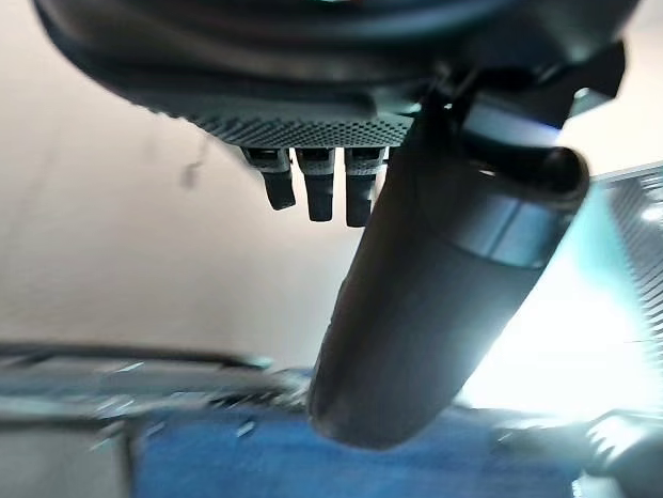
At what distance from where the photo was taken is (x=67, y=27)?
4.7cm

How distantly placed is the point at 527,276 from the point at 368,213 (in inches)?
4.05

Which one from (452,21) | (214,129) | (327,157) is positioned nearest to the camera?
(452,21)

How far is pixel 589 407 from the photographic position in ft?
0.81

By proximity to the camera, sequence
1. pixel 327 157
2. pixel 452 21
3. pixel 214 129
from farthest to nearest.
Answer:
pixel 327 157, pixel 214 129, pixel 452 21

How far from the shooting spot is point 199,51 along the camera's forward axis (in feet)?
0.15

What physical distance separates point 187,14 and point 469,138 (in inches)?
1.65

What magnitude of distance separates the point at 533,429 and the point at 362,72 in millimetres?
306

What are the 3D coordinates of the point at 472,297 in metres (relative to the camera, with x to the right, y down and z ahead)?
(0.023, 0.008, 0.051)

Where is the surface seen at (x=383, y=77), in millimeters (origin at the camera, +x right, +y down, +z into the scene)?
(8, -26, 49)

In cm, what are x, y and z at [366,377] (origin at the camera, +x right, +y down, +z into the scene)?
(0.7, 2.5, 6.2)

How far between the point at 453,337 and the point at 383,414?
0.081 feet

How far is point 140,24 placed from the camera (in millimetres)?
45

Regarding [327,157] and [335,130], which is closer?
[335,130]

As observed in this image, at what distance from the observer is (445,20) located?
0.04 m

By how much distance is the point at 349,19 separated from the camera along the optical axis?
0.140 feet

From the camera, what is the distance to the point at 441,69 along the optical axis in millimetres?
48

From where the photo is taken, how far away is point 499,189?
0.146 ft

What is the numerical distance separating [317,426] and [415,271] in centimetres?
5.3

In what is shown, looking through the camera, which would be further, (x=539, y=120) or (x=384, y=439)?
(x=384, y=439)

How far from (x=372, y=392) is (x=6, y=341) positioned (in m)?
0.64

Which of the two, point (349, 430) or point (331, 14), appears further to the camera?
point (349, 430)

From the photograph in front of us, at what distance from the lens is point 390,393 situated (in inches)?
2.47
